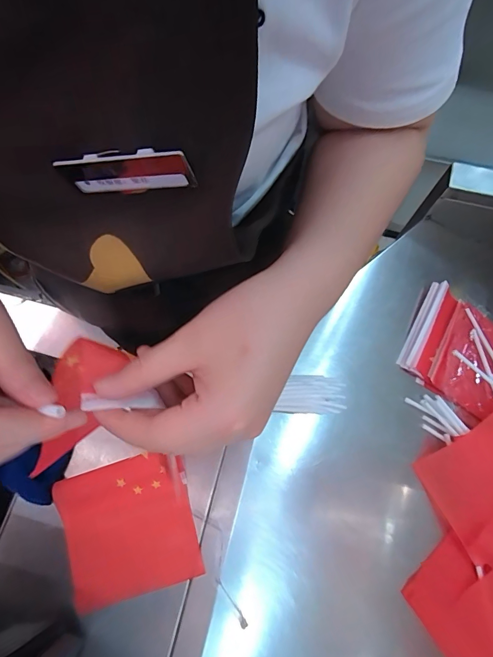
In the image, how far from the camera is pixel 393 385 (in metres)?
0.493

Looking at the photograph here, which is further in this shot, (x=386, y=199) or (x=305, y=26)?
(x=386, y=199)

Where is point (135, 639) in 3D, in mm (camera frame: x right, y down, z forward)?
(-121, 338, 400)

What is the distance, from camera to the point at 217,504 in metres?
0.406

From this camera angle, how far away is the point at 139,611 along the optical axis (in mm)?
417

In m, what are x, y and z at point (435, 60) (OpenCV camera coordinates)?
(0.109, -0.155, 0.212)

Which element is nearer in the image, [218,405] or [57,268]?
[218,405]

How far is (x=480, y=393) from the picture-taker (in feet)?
1.659

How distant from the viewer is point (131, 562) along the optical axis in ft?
1.269

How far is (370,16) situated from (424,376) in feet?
1.404

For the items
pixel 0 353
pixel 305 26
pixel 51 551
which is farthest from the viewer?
pixel 51 551

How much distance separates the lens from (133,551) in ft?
1.275

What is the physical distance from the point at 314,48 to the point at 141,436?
0.643 ft

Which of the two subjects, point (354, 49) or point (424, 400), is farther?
point (424, 400)

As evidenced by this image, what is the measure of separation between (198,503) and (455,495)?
31.7cm

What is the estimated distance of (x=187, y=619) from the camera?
0.377 metres

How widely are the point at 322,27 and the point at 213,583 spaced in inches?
18.15

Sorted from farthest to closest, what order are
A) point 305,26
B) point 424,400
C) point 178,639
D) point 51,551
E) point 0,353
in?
point 424,400, point 51,551, point 178,639, point 0,353, point 305,26

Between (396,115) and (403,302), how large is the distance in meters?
0.330

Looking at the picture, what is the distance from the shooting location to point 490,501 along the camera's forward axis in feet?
1.462

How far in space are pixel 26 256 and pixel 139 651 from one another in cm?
41.8

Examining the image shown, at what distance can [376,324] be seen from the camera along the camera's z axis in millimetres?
523

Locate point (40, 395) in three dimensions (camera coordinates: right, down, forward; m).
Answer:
(-0.099, 0.032, 0.177)
